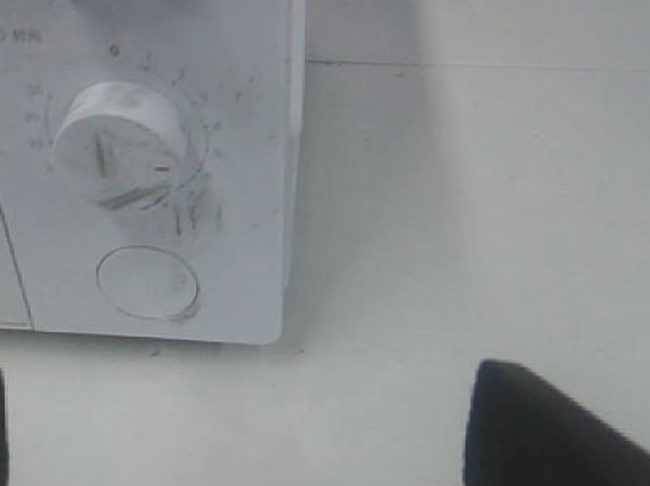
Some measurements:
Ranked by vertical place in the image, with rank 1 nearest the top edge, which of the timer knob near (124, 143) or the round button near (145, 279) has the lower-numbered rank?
the timer knob
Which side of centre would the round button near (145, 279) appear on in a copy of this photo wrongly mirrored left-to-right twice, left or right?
left
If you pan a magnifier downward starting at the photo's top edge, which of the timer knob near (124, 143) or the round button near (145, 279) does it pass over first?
the timer knob
